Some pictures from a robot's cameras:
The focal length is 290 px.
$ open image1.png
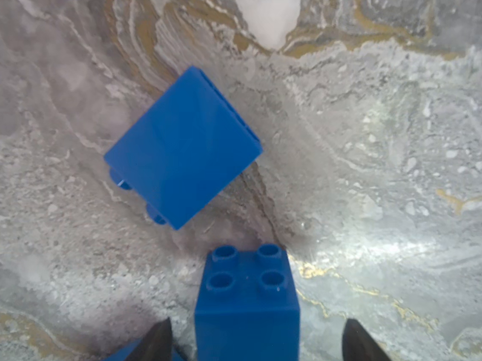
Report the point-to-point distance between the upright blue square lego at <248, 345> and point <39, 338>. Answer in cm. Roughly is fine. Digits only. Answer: 10
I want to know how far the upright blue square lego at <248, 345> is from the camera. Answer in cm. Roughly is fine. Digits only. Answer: 9
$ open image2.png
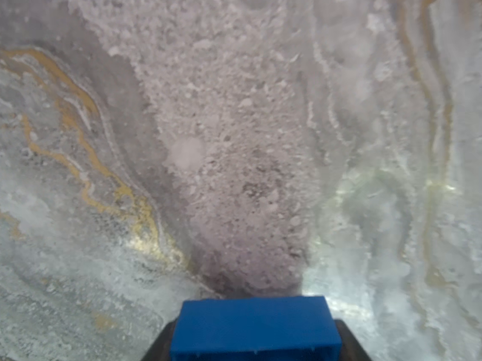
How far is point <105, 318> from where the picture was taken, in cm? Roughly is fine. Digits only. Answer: 12
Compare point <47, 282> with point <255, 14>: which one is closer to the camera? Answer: point <255, 14>
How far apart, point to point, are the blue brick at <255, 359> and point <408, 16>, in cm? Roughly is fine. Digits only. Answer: 11
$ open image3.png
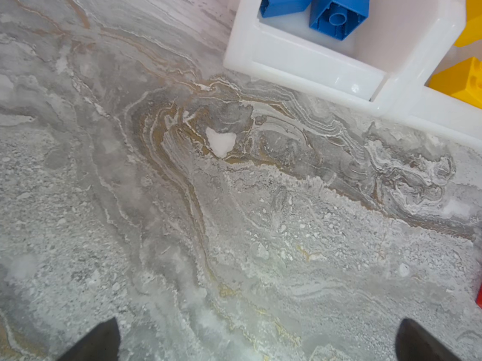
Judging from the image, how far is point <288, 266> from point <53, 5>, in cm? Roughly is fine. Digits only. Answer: 21
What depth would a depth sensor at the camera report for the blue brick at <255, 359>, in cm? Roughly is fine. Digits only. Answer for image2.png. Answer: 9
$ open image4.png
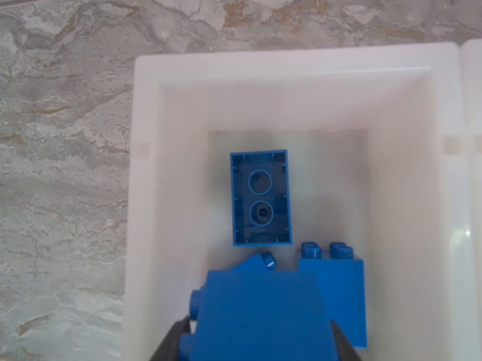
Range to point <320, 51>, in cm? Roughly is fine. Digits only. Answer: 10
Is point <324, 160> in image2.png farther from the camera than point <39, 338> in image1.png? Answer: nope
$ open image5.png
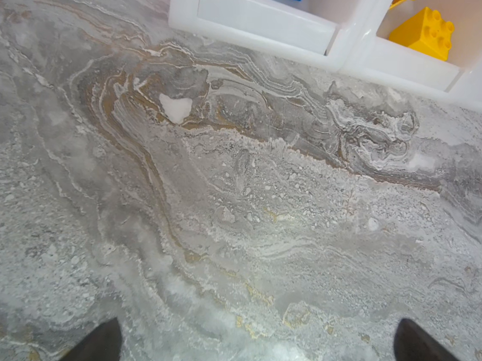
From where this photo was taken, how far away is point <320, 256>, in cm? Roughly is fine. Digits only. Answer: 22
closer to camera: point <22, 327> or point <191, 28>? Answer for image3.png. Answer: point <22, 327>
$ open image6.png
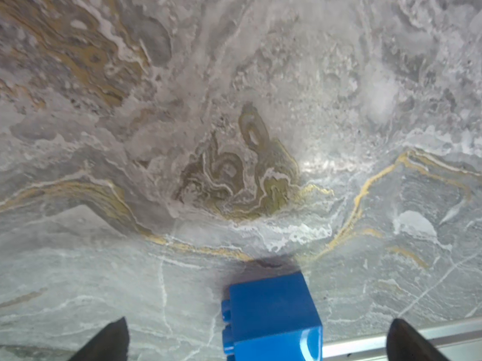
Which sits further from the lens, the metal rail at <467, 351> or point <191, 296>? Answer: metal rail at <467, 351>
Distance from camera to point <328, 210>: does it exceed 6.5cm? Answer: yep
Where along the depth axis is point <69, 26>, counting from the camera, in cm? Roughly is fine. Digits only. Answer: 10
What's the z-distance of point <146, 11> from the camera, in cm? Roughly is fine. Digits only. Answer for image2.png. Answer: 9
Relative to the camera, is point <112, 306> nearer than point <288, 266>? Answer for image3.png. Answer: yep
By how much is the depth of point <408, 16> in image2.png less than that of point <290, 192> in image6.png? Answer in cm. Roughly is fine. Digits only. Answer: 4
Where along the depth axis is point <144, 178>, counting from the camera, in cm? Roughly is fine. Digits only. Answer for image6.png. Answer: 12
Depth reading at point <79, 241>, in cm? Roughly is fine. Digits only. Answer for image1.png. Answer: 12
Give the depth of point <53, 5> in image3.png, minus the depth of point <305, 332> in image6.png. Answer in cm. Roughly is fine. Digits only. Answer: 5
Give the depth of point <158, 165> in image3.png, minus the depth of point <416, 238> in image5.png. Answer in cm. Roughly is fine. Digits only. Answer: -7
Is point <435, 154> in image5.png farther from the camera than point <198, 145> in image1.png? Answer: yep
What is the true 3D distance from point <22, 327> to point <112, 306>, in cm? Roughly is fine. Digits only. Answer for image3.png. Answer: 4
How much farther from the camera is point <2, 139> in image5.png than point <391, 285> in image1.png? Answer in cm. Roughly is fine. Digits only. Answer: 4
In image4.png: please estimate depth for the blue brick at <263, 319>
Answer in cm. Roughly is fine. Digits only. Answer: 9
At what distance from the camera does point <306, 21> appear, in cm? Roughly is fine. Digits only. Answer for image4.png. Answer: 19
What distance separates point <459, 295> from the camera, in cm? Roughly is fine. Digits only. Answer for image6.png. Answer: 17
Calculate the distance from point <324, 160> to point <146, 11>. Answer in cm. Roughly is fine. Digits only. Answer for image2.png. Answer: 8
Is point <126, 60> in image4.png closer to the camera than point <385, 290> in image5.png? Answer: yep
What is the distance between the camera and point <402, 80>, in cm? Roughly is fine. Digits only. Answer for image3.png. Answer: 18
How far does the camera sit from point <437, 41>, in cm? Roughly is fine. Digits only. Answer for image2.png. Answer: 9
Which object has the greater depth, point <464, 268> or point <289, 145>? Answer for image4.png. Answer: point <289, 145>
